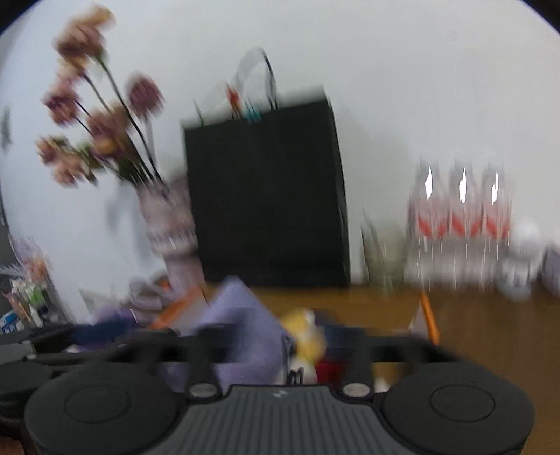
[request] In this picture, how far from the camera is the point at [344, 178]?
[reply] Approx. 17.3 inches.
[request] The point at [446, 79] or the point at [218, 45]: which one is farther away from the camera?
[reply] The point at [218, 45].
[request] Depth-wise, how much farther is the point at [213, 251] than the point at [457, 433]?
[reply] Approx. 16.5 inches.
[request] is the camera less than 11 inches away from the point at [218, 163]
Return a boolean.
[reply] False
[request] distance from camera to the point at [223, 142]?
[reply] Approx. 14.9 inches.
